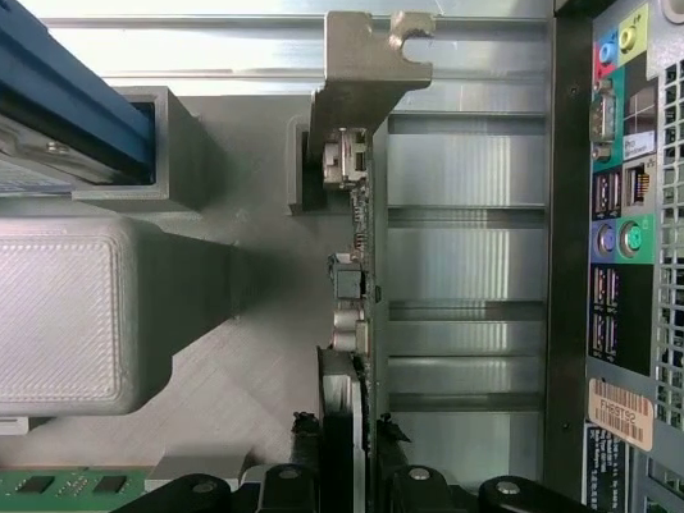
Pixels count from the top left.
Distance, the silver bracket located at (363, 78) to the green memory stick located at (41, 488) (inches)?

7.7

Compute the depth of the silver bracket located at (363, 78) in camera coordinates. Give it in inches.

4.1

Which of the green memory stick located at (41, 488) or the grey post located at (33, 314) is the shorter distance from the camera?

grey post

